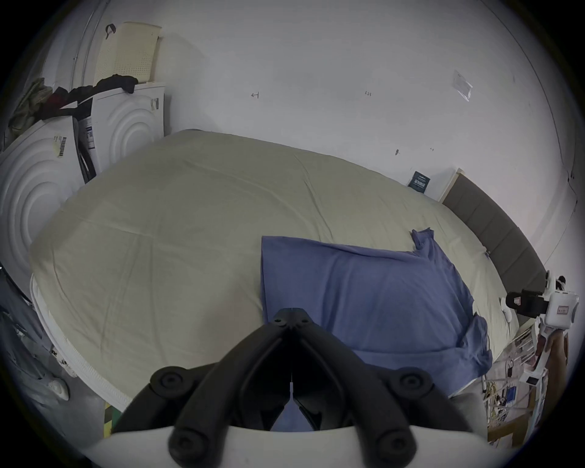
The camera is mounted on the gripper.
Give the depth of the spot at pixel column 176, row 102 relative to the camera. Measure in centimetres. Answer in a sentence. The image puts the spot at pixel column 176, row 102 at a depth of 78.4 centimeters.
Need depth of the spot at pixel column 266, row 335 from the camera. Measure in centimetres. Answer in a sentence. The z-distance from the camera to the spot at pixel column 266, row 335 is 7.7 centimeters.
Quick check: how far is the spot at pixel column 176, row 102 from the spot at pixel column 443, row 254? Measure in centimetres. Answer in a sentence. From the spot at pixel column 176, row 102 to the spot at pixel column 443, row 254 it is 166.4 centimeters.
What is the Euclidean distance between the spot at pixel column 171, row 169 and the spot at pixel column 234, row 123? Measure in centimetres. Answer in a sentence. The distance from the spot at pixel column 171, row 169 to the spot at pixel column 234, row 123 is 68.9 centimeters.
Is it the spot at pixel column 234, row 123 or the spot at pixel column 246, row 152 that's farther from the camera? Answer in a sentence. Of the spot at pixel column 234, row 123 and the spot at pixel column 246, row 152, the more distant from the viewpoint is the spot at pixel column 234, row 123.
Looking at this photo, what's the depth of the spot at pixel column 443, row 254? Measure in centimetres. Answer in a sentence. The spot at pixel column 443, row 254 sits 43.0 centimeters from the camera.
